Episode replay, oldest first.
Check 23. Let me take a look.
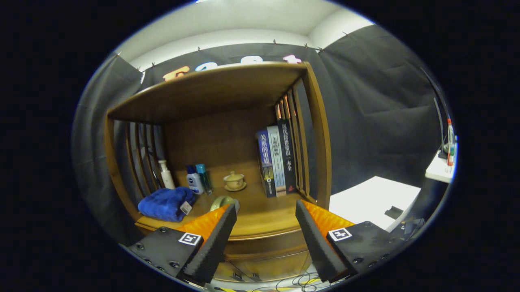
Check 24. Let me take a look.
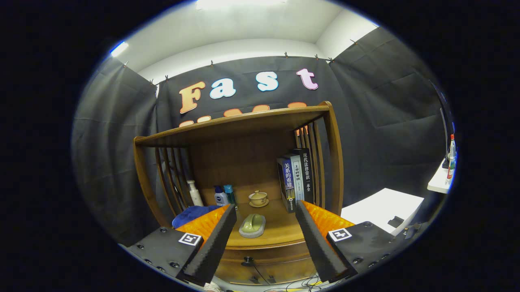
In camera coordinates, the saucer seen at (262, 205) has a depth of 566 mm.
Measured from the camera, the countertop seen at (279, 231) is 355 mm away.
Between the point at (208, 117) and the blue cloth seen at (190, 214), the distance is 878 mm.
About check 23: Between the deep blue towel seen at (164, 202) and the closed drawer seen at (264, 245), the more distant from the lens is the deep blue towel.
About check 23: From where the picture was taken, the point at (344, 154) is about 1060 mm away.
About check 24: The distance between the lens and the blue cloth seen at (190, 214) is 405 mm.
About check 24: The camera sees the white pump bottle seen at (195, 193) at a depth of 538 mm.
